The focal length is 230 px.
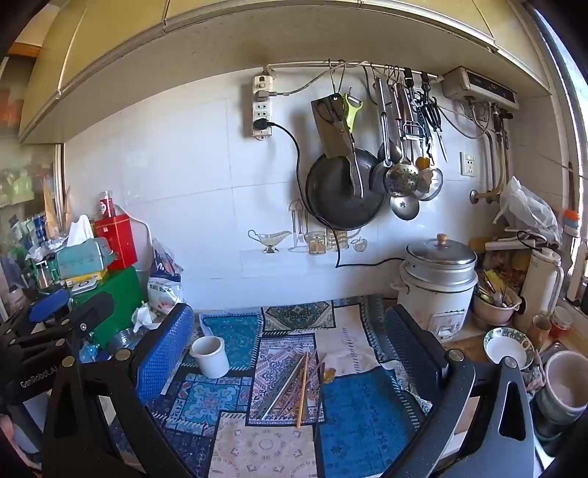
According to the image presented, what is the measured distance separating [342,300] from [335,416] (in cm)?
41.4

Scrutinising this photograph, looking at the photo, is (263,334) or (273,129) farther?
(263,334)

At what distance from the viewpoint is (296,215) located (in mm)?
673

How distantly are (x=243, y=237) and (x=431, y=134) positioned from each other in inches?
26.67

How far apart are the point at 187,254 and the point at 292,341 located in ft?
1.460

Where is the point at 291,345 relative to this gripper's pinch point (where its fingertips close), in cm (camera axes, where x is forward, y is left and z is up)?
(50.5, -1.1, -27.1)

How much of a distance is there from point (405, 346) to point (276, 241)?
24.29 inches

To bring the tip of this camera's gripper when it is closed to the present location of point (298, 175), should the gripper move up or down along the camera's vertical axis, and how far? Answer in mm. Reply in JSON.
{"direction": "up", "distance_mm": 233}

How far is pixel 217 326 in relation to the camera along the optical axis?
2.425ft

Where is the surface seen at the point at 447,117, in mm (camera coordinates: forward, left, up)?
(554, -560, 439)

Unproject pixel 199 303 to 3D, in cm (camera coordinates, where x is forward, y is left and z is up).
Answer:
(76.7, 32.0, -22.1)

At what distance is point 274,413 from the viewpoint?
39.8 cm

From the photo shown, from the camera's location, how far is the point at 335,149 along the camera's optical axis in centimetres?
54.0

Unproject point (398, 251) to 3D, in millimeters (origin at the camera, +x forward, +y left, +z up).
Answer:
(692, -370, -29)

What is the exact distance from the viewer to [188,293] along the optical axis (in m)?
0.759

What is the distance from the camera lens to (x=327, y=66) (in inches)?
19.36

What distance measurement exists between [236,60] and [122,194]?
604 millimetres

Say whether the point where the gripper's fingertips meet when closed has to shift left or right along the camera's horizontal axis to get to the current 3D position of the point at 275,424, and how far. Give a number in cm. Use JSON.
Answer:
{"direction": "left", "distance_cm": 2.7}

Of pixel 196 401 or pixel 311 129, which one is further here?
pixel 311 129

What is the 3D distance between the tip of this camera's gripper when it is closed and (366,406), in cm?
45.1

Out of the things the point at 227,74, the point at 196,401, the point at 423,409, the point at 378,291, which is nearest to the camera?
the point at 423,409

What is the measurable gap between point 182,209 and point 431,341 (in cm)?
73.7

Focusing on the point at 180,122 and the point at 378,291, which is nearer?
the point at 180,122

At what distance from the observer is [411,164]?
20.30 inches

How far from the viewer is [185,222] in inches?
27.09

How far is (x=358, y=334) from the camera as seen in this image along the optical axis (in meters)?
0.645

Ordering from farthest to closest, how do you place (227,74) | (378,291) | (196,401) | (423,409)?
(378,291), (227,74), (196,401), (423,409)
